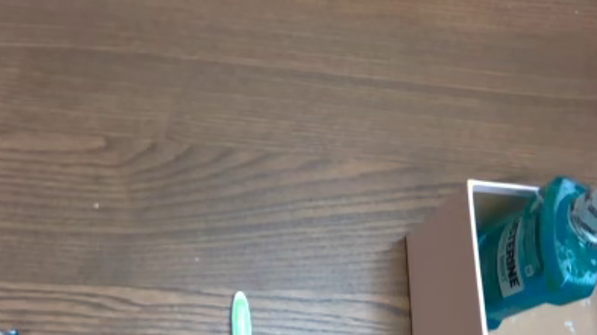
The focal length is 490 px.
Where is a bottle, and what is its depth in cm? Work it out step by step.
Location: (543, 246)
Edges: (533, 198), (594, 287)
Span in the image = √((594 − 533)² + (287 − 198)²) = 108 px
Physical span ≈ 6.5 cm
Depth = focal length × physical span ÷ span in the image = 490 × 6.5 ÷ 108 = 29.5 cm
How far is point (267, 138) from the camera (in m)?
0.423
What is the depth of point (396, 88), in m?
0.470
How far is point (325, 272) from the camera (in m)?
0.387
